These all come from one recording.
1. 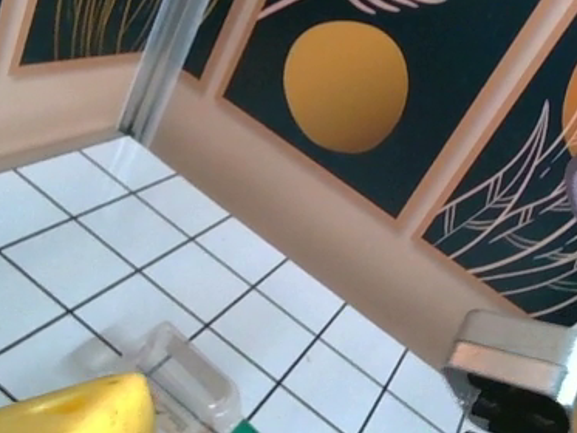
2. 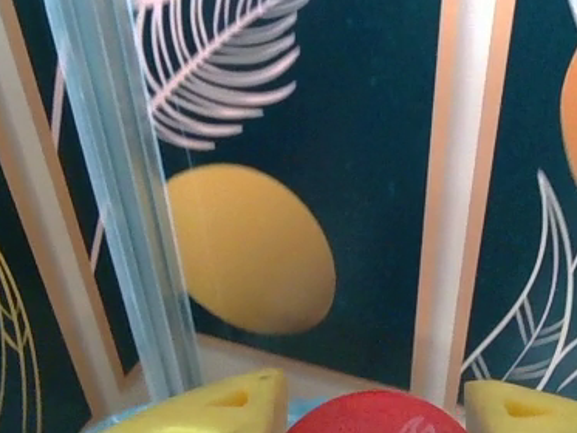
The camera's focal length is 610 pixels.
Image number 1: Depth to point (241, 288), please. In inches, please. 29.9 inches
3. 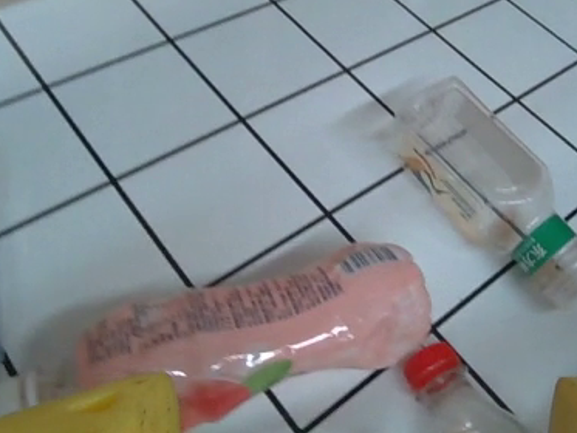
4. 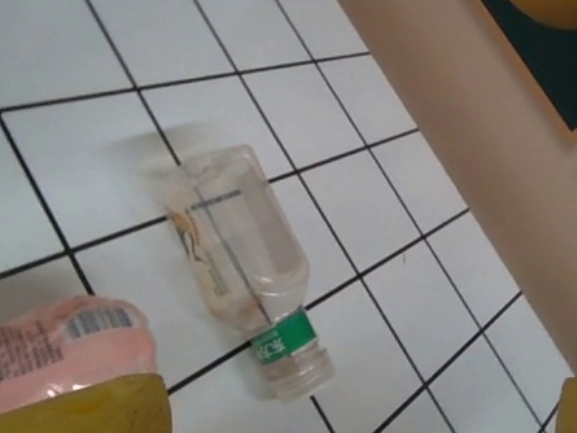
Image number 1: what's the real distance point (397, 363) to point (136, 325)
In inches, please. 12.7 inches
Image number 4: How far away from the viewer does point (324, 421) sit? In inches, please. 16.5 inches
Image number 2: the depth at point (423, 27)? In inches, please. 13.9 inches
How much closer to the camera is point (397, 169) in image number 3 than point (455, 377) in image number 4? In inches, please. 2.9 inches
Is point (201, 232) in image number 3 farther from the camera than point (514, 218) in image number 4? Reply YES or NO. NO
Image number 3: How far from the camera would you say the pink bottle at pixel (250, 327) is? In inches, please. 11.4 inches
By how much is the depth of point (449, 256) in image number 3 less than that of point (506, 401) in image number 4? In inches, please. 5.2 inches
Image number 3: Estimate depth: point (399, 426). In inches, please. 13.1 inches
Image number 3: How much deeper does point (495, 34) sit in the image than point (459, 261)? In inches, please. 5.3 inches
